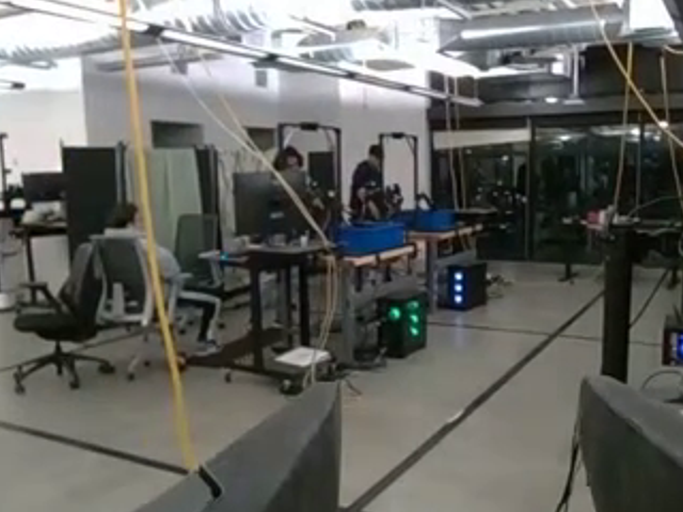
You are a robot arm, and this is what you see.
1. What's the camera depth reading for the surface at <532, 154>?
594cm.
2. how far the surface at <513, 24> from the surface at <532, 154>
111cm.
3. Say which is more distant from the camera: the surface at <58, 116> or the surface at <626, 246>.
The surface at <58, 116>.
